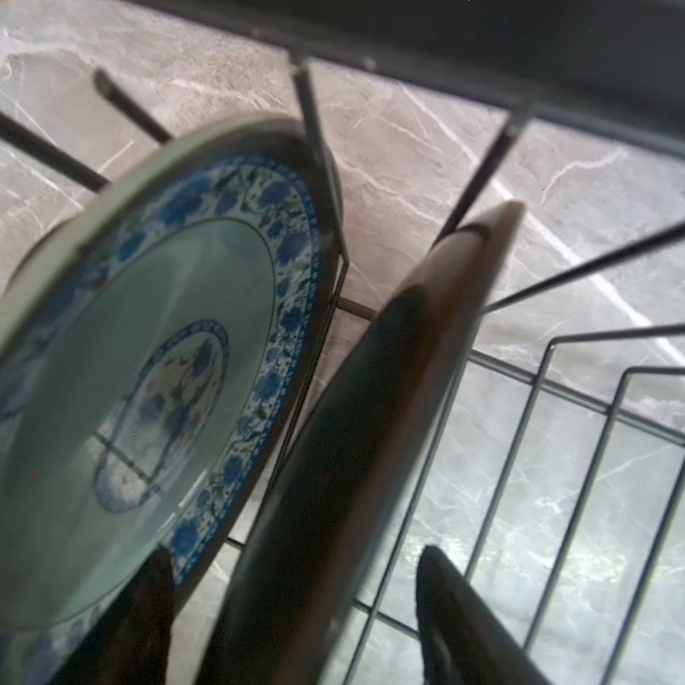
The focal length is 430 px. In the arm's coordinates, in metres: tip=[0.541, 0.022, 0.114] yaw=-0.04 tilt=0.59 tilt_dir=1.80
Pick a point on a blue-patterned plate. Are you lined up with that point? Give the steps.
Blue-patterned plate: pixel (89, 445)
Spot straight below the gripper: (329, 475)
Offset right in the picture ≈ -0.043 m
Offset up in the picture ≈ 0.026 m
Picture right, in the arm's axes = (cos(yaw), sin(yaw)) = (cos(-0.04), sin(-0.04)) = (0.999, -0.040)
Picture up, in the arm's axes = (-sin(yaw), cos(yaw)) = (0.040, 0.999)
Move = offset right × picture right + offset up × picture up = -0.043 × (0.999, -0.040) + 0.026 × (0.040, 0.999) = (-0.042, 0.028) m
New position = tip + move = (0.541, 0.022) + (-0.042, 0.028) = (0.499, 0.050) m
Distance to move = √((-0.042)² + 0.028²) = 0.050 m
Lined up (within 0.02 m)? 0.050 ≥ 0.02, so no
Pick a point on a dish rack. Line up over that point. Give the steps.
Dish rack: pixel (542, 37)
Spot straight below the gripper: (329, 475)
Offset right in the picture ≈ 0.033 m
Offset up in the picture ≈ 0.069 m
Picture right, in the arm's axes = (cos(yaw), sin(yaw)) = (cos(-0.04), sin(-0.04)) = (0.999, -0.040)
Picture up, in the arm's axes = (-sin(yaw), cos(yaw)) = (0.040, 0.999)
Move = offset right × picture right + offset up × picture up = 0.033 × (0.999, -0.040) + 0.069 × (0.040, 0.999) = (0.036, 0.068) m
New position = tip + move = (0.541, 0.022) + (0.036, 0.068) = (0.577, 0.090) m
Distance to move = √(0.036² + 0.068²) = 0.077 m
Lined up before the move (within 0.02 m)? 0.077 ≥ 0.02, so no
